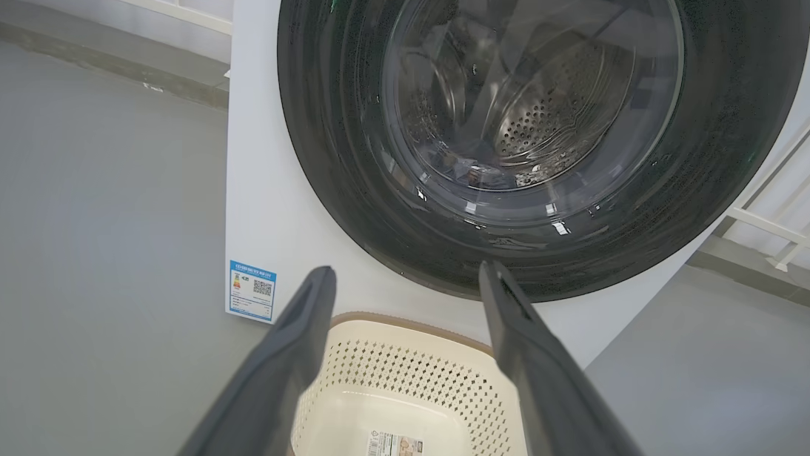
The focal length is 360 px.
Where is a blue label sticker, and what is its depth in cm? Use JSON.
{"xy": [249, 279], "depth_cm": 50.5}
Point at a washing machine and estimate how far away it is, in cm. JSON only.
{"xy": [519, 108], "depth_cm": 39.3}
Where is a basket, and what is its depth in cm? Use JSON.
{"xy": [407, 418], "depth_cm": 52.3}
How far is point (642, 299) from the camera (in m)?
0.481
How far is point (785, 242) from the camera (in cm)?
140.2
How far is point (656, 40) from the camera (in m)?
0.320
